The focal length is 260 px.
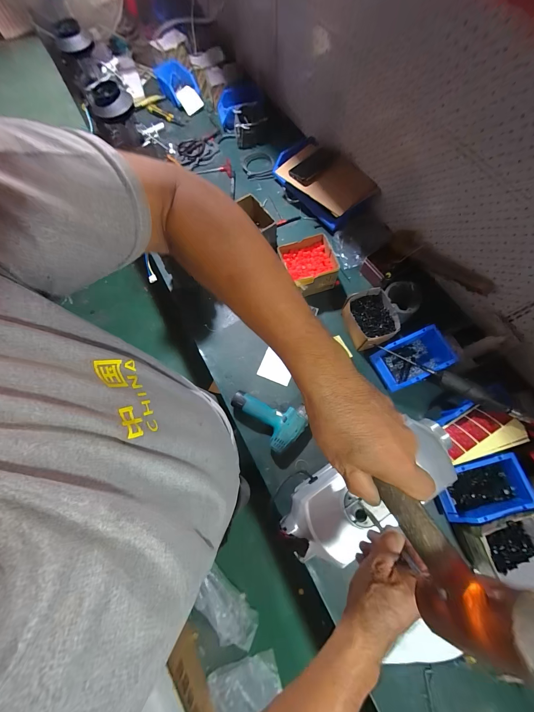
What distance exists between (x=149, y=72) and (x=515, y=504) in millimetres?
2065

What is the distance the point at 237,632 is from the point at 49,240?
156.2cm

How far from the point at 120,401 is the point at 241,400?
50.2 cm

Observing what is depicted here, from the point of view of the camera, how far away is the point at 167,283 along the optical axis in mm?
859

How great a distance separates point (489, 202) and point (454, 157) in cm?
13.4

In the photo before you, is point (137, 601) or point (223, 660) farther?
point (223, 660)

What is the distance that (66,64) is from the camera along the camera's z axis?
33.50 inches

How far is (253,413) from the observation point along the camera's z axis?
0.690 metres

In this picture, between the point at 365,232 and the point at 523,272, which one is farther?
the point at 365,232

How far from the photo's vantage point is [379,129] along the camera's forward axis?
73.6 cm

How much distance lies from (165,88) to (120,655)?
1680mm

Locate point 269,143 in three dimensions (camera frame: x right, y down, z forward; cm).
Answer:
(1.1, -84.4, 104.4)

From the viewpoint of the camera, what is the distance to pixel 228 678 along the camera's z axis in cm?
107.8

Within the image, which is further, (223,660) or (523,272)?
(223,660)

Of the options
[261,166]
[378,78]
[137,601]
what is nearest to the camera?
[137,601]

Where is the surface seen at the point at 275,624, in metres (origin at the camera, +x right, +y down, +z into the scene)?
(0.035, 1.147, 1.122)

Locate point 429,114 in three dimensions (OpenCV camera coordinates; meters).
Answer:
(0.374, -0.557, 0.605)

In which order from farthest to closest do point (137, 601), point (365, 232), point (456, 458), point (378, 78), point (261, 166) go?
1. point (261, 166)
2. point (365, 232)
3. point (378, 78)
4. point (456, 458)
5. point (137, 601)

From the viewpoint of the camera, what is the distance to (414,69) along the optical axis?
0.598 m

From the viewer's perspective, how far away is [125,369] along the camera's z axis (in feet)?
0.750

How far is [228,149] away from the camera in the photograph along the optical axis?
104.9cm

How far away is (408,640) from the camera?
0.574 metres

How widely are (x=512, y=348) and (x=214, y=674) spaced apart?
1652 mm
